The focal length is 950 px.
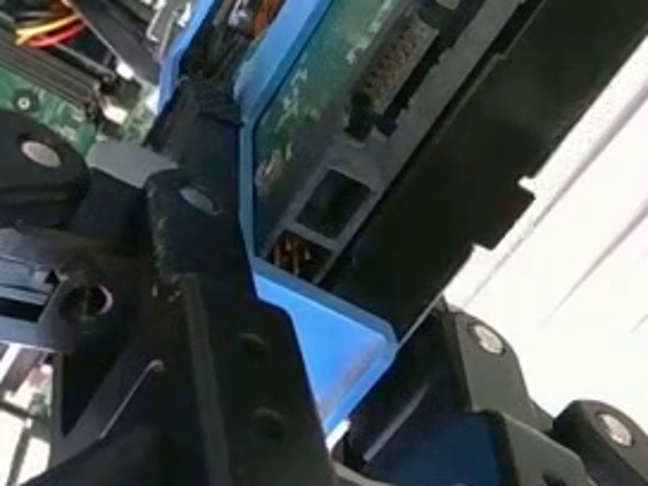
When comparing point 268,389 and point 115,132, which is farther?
point 115,132

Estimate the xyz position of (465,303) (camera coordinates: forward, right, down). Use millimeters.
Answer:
(481, 69, 30)

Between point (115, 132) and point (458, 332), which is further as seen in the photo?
point (115, 132)

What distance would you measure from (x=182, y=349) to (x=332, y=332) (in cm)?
3.7

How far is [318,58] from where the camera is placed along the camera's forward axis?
0.137m

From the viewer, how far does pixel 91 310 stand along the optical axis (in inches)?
4.29

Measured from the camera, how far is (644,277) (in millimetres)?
477

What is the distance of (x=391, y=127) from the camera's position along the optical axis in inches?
4.71

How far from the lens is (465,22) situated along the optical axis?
0.114 metres

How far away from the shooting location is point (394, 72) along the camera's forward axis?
11.8 centimetres

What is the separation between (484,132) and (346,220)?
2.1cm

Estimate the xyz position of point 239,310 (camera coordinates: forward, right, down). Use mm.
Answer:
(94, -8, 7)

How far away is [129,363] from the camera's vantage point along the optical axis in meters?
0.101

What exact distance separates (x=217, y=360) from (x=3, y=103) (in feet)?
1.134

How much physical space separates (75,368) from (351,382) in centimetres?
3.8

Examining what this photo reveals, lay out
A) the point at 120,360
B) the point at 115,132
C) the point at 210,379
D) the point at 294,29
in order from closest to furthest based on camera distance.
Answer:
1. the point at 210,379
2. the point at 120,360
3. the point at 294,29
4. the point at 115,132

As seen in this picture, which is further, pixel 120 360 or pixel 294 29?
pixel 294 29

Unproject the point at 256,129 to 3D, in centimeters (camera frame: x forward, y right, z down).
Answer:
(14.9, -1.1, -1.8)

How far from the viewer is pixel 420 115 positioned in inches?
4.65

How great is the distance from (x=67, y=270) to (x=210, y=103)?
52 mm

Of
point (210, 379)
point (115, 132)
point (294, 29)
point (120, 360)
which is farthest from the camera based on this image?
point (115, 132)

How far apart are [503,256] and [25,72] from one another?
0.239m

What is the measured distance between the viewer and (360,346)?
12.3 cm
